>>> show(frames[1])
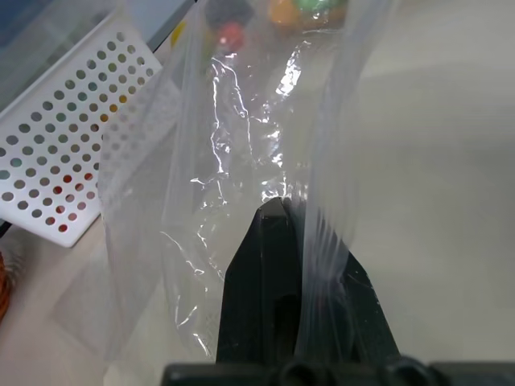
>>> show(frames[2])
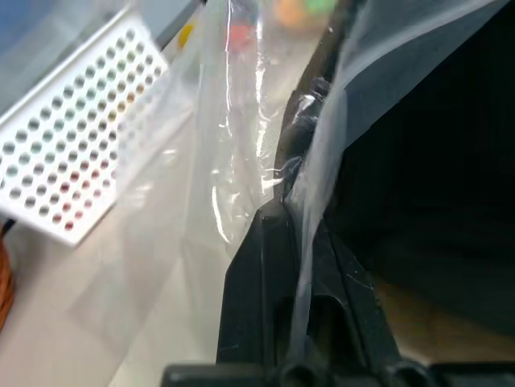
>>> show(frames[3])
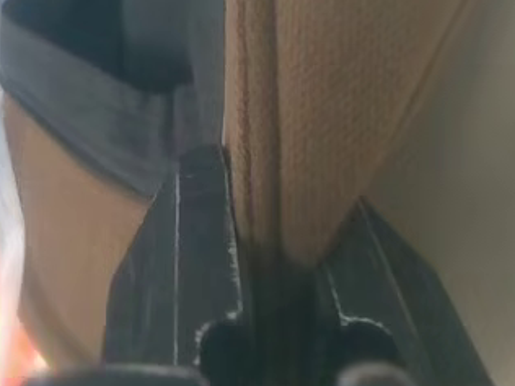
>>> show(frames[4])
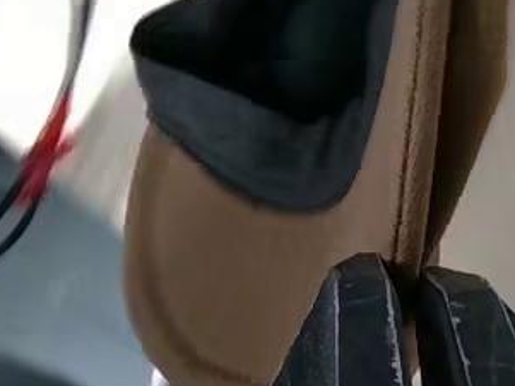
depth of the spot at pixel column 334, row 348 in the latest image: 73 millimetres
